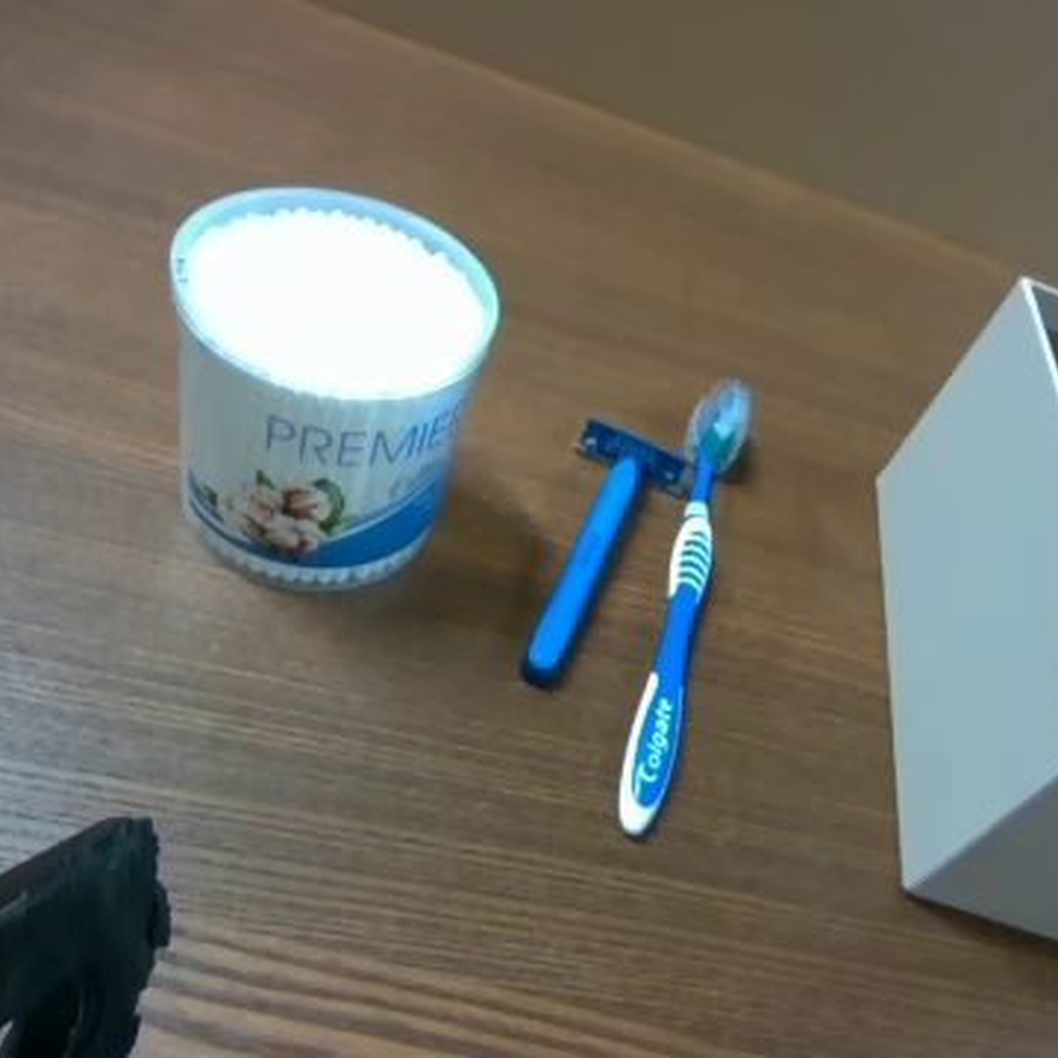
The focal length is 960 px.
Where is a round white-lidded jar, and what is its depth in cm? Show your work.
Position in the image: (333, 295)
Edges: (335, 192), (335, 586)
Span in the image = 586 - 192 = 394 px
True span: about 10.8 cm
Depth = focal length * true span / span in the image = 960 * 10.8 / 394 = 26.3 cm
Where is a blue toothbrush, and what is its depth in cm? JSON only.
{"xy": [724, 412], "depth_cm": 36.2}
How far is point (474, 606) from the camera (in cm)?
28.8
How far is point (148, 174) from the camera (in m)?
0.380
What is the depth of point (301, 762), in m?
0.238
